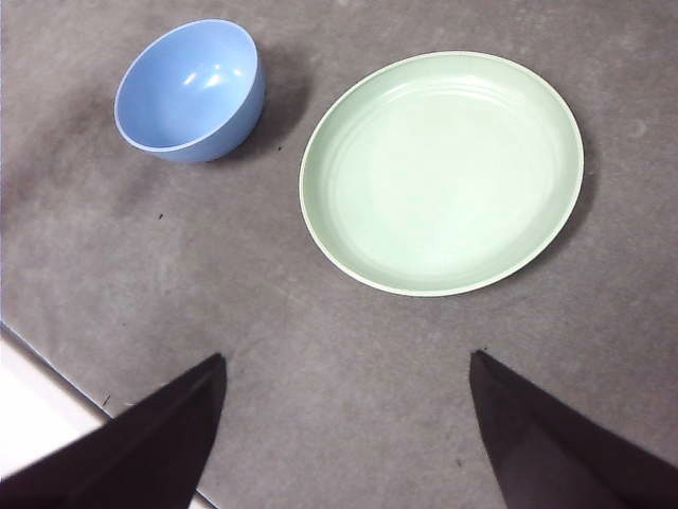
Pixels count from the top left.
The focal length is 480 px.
- From the wrist cam's point of view, where is the blue bowl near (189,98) relative to the gripper's aim, horizontally and vertically, in cm?
- Left 15.0cm, up 4.5cm.
- How far to the side of the end effector does the green plate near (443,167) lie, in cm?
- Right 7.3cm.
- How much approach distance remains between the fingertips and the blue bowl, in cm?
- Roughly 37.2cm.
- In the direction the gripper is pointing, how far off is the green plate, in cm?
- Roughly 26.0cm.
